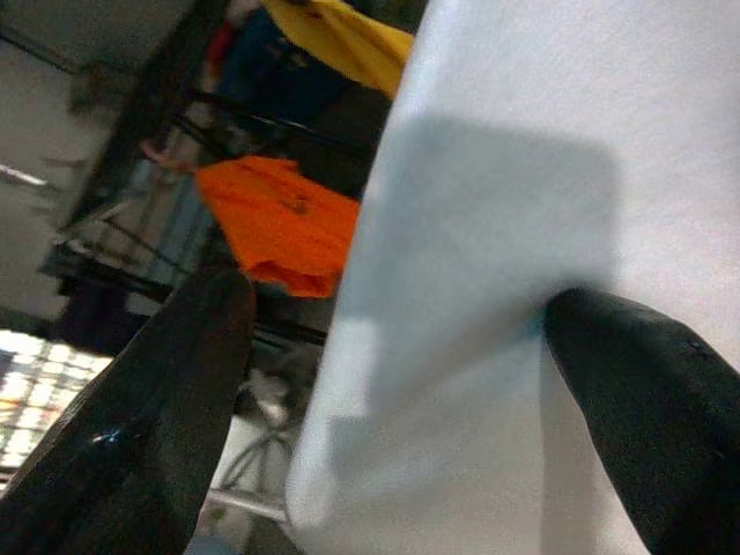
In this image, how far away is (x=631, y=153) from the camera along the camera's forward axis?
9.3cm

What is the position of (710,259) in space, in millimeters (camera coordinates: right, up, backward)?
(72, 3, -99)

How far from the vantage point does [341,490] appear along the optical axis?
0.324 feet

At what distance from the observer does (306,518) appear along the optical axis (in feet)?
0.327

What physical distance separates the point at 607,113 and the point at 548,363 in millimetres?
54

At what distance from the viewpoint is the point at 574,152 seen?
0.301 feet

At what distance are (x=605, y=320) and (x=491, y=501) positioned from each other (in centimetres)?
5.3

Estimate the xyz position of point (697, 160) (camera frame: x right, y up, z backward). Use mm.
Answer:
(65, 23, -93)

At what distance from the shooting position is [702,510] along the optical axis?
60 mm

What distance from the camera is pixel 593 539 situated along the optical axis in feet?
0.353

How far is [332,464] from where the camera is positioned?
0.099 meters

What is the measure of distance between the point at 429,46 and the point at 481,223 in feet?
0.112

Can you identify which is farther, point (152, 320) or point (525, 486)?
point (525, 486)

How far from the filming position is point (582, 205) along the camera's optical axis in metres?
0.095

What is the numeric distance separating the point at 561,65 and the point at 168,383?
0.087 metres

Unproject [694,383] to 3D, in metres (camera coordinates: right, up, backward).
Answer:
(0.044, -0.015, -0.063)

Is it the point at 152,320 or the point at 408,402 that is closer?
the point at 152,320

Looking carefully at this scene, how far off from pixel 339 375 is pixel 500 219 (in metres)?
0.046

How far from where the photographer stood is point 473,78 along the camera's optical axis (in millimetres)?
85

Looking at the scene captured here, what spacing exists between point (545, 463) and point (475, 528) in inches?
0.88
